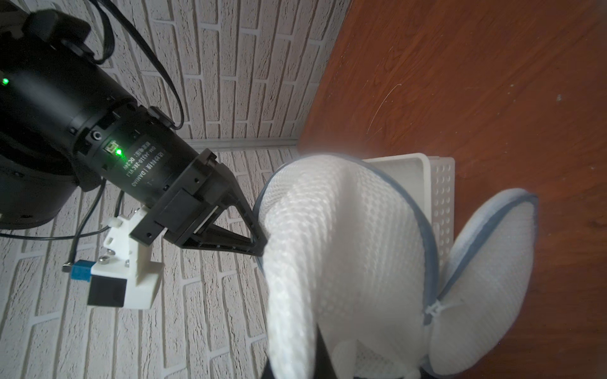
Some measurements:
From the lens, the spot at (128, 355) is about 46.2 cm away.
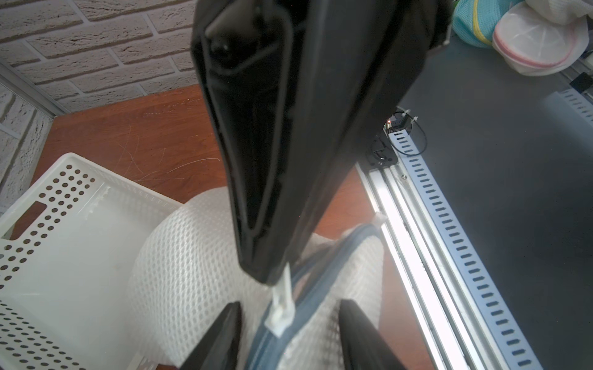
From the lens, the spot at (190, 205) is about 14.3 cm away.
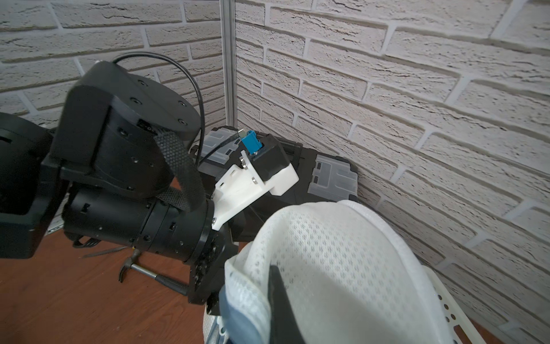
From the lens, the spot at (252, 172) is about 17.7 cm away.
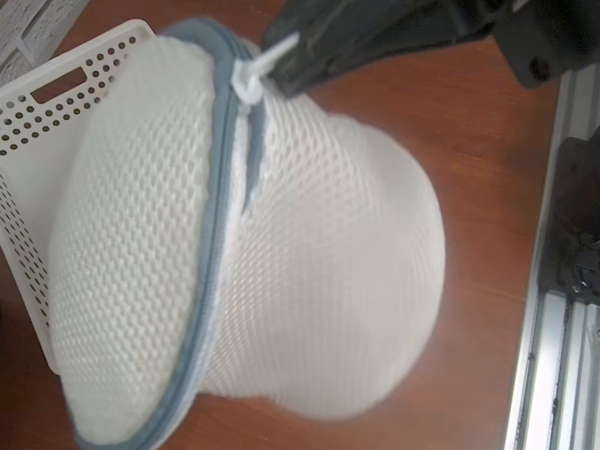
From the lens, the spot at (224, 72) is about 11.7 cm away.
